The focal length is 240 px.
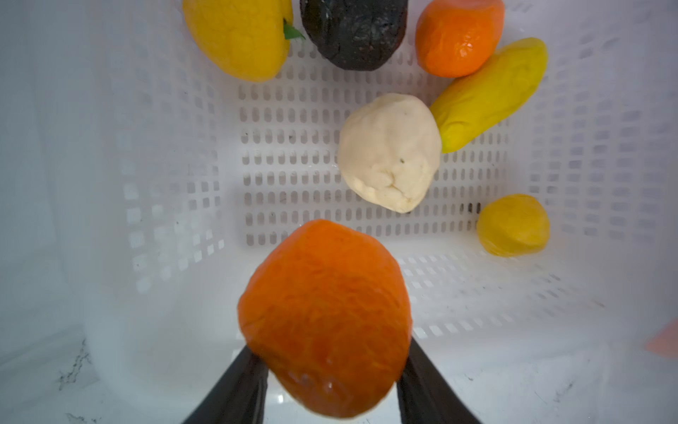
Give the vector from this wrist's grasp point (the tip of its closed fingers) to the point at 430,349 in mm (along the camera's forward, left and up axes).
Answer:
(39, -55, -22)

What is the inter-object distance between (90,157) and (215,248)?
9.6cm

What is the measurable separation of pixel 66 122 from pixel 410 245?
0.24m

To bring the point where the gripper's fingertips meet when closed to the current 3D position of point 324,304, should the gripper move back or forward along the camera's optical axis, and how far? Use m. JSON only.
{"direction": "back", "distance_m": 0.032}

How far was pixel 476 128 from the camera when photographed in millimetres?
179

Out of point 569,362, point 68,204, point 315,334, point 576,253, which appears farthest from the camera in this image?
point 569,362

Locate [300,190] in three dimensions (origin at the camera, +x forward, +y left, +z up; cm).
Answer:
(20.6, 2.8, 1.5)

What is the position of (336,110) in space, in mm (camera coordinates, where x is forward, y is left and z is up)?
(204, -3, 79)

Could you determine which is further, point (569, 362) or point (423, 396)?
point (569, 362)

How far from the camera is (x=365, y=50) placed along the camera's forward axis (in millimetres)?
162

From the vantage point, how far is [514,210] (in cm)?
19.8

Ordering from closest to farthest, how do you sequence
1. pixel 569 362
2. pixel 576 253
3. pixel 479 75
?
pixel 479 75, pixel 576 253, pixel 569 362

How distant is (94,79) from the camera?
9.5 cm

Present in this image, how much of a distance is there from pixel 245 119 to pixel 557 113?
0.27 m

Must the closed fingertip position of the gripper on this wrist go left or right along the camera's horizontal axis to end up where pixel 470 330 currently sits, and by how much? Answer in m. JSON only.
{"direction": "right", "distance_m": 0.085}

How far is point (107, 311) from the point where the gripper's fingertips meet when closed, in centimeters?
9.3

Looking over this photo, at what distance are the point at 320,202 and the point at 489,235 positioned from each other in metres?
0.15

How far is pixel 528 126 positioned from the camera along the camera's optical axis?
0.764ft

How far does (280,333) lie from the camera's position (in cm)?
6.2

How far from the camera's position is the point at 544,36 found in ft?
0.71

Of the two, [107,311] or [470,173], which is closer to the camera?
[107,311]

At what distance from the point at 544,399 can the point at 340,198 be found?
35.0 cm

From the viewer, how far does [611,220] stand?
0.606 feet

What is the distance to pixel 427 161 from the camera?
15.3cm

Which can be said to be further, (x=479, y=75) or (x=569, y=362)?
(x=569, y=362)

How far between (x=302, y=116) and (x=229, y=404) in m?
0.18

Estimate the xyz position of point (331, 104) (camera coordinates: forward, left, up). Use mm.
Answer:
(203, 2, 83)
